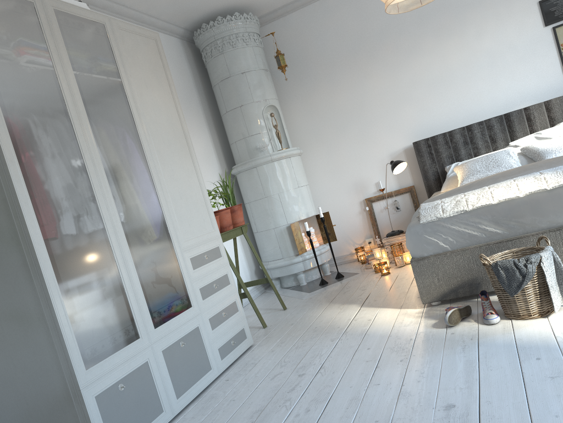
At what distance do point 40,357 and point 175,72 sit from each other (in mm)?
3367

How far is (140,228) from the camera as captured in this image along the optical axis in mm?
3433

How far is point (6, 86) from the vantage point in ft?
12.0

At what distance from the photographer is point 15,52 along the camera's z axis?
3683mm

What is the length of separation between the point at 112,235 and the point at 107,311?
3.12 ft

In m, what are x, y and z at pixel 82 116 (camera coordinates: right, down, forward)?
(-0.98, -0.51, 2.39)

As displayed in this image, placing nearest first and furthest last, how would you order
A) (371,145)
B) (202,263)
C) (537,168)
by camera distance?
(202,263) < (537,168) < (371,145)

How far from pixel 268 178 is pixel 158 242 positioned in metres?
1.58

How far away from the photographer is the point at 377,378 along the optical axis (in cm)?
222

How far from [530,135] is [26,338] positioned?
14.0ft

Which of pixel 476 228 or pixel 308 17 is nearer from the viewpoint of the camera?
pixel 476 228

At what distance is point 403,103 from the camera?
194 inches

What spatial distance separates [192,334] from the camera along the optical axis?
2743 mm

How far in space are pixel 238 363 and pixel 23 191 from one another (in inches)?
64.7

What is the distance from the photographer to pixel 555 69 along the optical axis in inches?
174

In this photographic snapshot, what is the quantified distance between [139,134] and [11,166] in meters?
0.90

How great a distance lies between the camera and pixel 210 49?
15.9 feet

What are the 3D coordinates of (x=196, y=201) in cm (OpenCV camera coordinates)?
(-55, -12, 313)

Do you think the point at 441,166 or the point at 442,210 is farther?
the point at 441,166

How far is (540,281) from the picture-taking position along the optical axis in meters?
2.32

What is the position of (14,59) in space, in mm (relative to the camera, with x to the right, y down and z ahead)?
(-2005, -1207, 3655)

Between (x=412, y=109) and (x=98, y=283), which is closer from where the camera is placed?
(x=98, y=283)

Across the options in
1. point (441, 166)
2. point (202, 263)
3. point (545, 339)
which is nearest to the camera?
point (545, 339)
